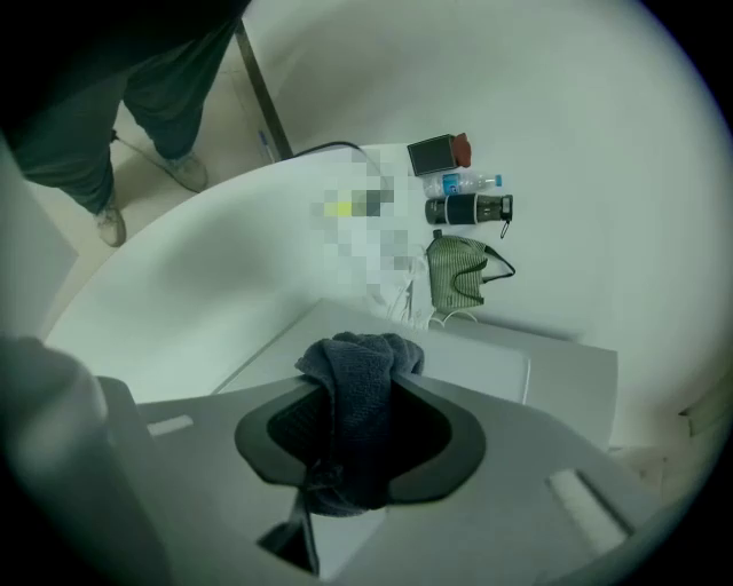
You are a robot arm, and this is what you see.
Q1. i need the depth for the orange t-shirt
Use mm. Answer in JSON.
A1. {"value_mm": null}

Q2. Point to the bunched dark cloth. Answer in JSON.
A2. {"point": [356, 396]}

